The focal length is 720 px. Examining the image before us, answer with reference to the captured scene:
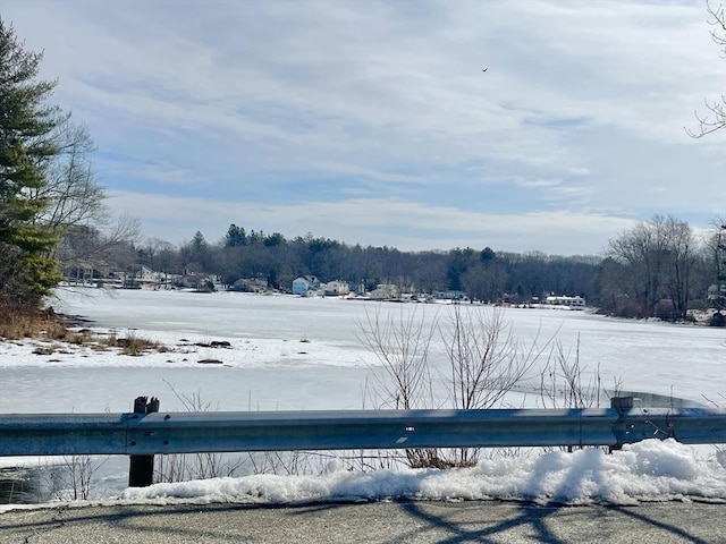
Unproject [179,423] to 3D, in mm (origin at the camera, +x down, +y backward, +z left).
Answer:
(1023, -4840, 1238)

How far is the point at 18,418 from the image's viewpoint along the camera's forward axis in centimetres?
468

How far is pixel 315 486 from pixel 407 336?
13.2 feet

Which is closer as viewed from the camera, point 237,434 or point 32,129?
point 237,434

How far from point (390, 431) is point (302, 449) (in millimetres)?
646

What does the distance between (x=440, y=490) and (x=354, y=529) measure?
941 mm

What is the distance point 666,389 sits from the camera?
18.0m

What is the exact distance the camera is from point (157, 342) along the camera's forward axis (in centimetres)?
2669

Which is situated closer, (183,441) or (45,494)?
(183,441)

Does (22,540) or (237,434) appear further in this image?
(237,434)

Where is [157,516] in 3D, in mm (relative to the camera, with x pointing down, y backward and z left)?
(1468, -4301, 1236)

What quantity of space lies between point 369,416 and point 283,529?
3.82ft

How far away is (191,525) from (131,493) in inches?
29.0

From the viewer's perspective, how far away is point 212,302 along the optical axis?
76125 mm

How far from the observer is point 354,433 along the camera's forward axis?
507 cm

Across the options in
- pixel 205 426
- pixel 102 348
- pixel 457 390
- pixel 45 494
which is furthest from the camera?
pixel 102 348

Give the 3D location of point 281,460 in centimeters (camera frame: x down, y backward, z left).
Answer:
(204, -773, 88)

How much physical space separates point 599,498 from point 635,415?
38.2 inches

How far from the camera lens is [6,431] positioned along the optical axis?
465 centimetres

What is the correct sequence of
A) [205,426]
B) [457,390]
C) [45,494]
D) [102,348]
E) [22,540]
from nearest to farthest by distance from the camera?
[22,540]
[205,426]
[45,494]
[457,390]
[102,348]

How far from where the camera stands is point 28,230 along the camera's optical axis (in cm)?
3061

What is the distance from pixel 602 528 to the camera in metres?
4.27

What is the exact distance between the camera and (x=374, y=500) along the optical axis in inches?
186
